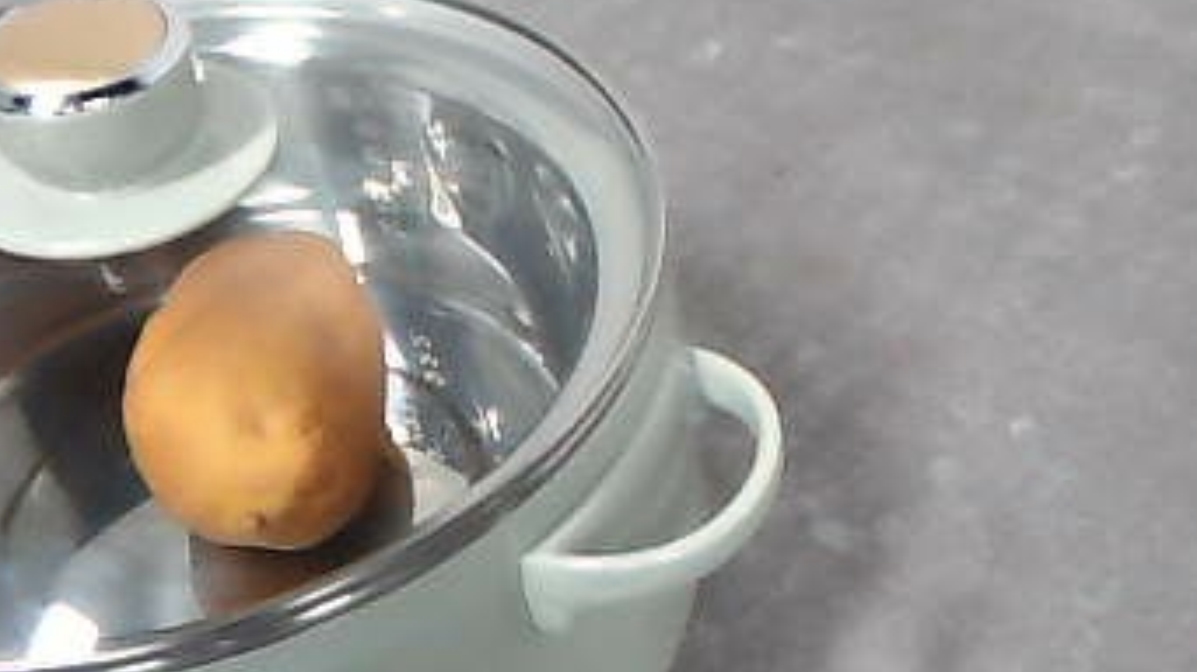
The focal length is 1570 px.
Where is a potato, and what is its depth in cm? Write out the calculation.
Pixel: (260, 386)
Edges: (241, 237), (268, 548)
Span in pixels = √((268 − 241)² + (548 − 237)²) = 312 px
True span ≈ 8.3 cm
Distance from the camera = focal length × true span ÷ span in pixels = 1570 × 8.3 ÷ 312 = 41.8 cm
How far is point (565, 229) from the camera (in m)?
0.411
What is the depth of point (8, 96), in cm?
31.5
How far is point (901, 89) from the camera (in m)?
0.634
